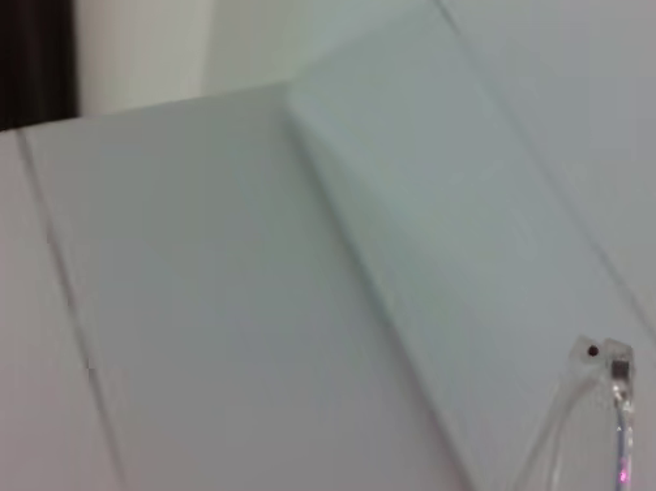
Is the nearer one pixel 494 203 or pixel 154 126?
pixel 494 203

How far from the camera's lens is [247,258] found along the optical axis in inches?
39.58

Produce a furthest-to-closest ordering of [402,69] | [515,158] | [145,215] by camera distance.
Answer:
1. [145,215]
2. [402,69]
3. [515,158]

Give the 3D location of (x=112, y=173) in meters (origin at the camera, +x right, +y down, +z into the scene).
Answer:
(-0.280, -0.094, 1.038)

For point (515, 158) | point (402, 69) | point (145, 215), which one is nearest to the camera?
point (515, 158)

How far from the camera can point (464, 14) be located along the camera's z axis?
27.31 inches

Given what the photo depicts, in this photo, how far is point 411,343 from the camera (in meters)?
0.945

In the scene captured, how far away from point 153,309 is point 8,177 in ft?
0.851

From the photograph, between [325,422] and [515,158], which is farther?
[325,422]

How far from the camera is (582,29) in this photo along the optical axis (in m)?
0.564

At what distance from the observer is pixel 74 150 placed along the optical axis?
1048 millimetres

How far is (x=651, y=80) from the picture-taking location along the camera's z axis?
1.691 feet

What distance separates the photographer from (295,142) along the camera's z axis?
3.649 feet

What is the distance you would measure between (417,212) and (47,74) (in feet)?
7.576

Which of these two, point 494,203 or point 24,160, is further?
point 24,160

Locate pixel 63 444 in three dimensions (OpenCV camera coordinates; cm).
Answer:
(-28.1, 21.2, 86.1)

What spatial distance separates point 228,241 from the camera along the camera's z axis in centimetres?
101.4

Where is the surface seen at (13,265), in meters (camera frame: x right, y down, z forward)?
(-0.372, 0.023, 0.955)

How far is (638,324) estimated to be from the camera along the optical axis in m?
0.580

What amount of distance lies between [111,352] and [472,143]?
479 mm

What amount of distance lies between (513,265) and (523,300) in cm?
3.3

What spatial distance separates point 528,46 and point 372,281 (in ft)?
1.471

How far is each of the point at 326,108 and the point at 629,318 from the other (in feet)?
1.754
